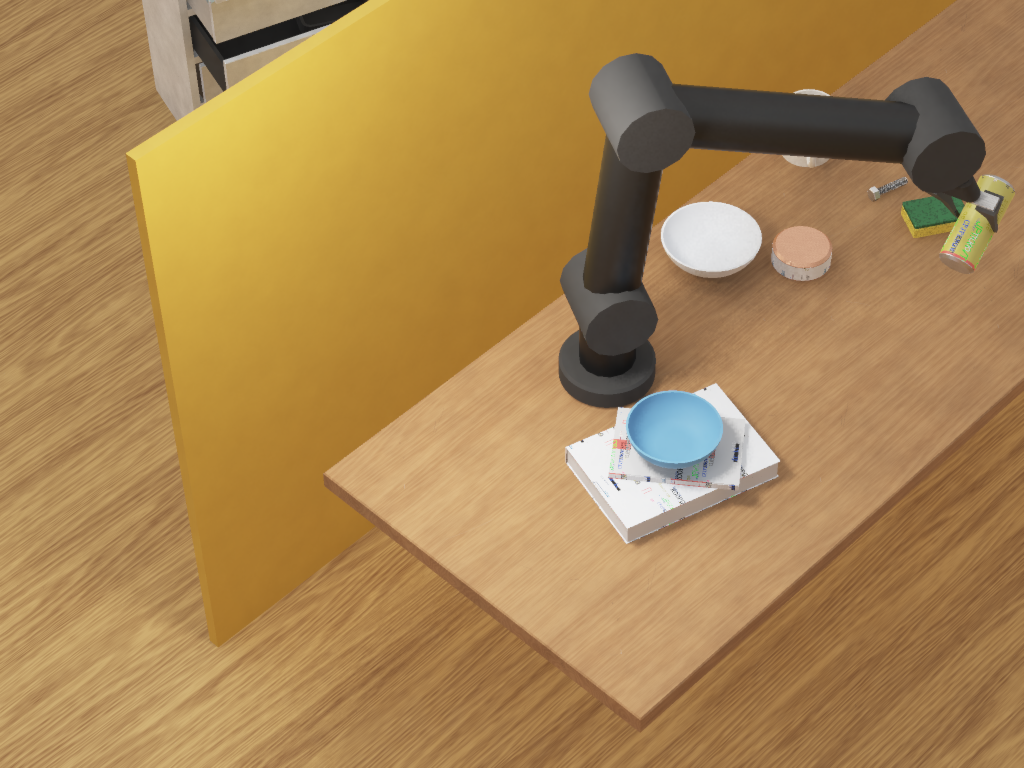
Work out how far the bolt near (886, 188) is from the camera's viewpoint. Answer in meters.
3.57 m.

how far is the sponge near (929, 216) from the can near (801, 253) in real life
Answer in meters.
About 0.21 m apart.

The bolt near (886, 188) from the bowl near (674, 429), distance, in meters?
I'd say 0.60 m.

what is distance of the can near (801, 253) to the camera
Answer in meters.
Around 3.45 m.

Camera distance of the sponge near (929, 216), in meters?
The camera is 3.51 m from the sponge near (929, 216).

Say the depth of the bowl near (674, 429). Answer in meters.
Estimated at 3.21 m.

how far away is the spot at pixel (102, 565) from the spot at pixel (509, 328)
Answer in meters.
Estimated: 0.77 m.

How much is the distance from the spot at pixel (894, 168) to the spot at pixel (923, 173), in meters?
Straight line: 0.56 m.

